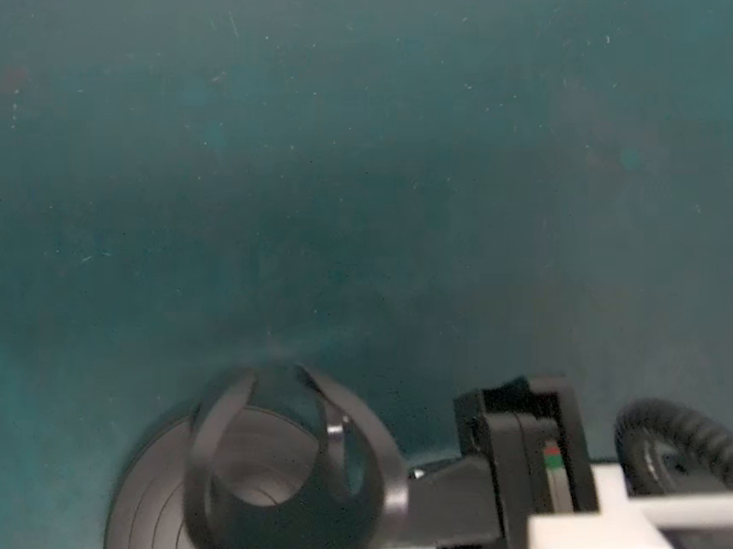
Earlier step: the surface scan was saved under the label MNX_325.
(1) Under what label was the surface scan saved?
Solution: The surface scan was saved under the label MNX_325.
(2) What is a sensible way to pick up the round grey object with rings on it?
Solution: Grip it gently by its edge.
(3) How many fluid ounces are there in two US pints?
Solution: Two US pints contain 32 US fluid ounces.
(4) distance from camera to the point located at (x=204, y=477)?
Solution: 9.5 cm
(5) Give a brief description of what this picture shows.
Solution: A dark gripper with curved fingers is over a round, dark grey ringed object at the bottom of the view, with a mostly bare, scuffed teal surface around it.
